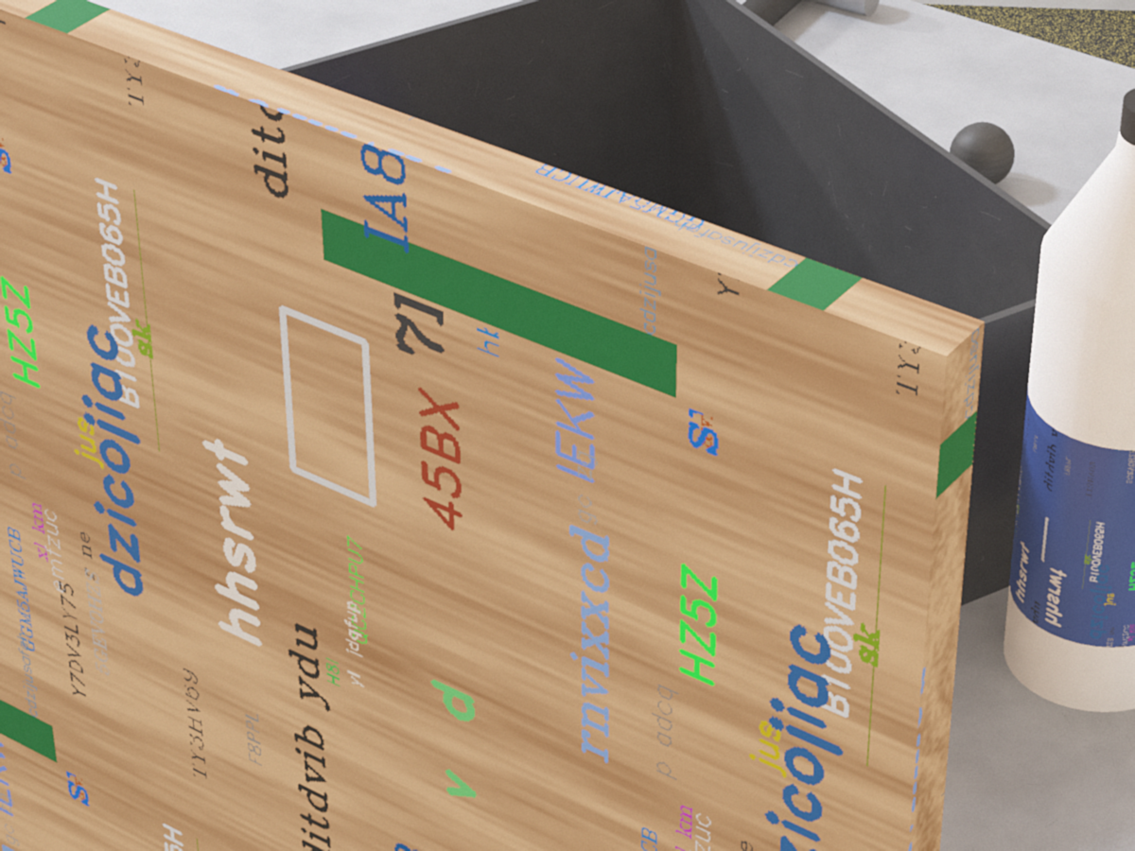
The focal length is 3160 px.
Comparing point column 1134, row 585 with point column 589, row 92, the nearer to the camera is point column 1134, row 585.
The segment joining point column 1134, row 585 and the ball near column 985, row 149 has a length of 0.49 meters.
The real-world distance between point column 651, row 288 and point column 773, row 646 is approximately 0.12 meters.
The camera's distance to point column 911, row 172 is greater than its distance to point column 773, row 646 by 0.74 meters.
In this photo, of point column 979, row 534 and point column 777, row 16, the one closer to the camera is point column 979, row 534.
